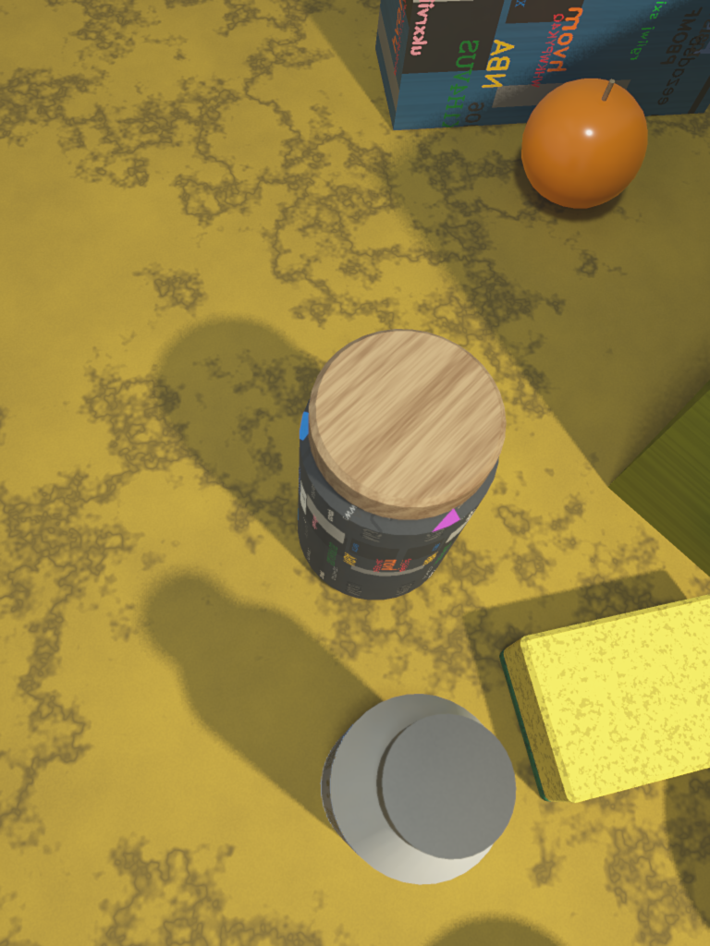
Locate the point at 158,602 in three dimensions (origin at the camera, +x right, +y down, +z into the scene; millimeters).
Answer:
(-80, 53, 316)

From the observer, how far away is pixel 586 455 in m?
0.356

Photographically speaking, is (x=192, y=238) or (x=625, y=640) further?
(x=192, y=238)

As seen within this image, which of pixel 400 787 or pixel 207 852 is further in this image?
pixel 207 852

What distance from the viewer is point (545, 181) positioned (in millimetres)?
383

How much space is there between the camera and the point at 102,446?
340mm

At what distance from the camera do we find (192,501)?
33.4cm

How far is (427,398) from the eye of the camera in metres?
0.231

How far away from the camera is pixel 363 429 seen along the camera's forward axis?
22.6 cm

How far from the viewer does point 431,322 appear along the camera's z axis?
1.238 feet

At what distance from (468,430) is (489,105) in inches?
10.44

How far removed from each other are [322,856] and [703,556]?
0.651 feet

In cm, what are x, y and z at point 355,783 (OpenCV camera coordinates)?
(0.0, 7.9, 19.7)

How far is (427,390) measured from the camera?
0.232 metres

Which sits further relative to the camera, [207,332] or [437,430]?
[207,332]

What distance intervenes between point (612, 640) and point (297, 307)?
20.8 cm

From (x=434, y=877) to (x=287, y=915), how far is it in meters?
0.108
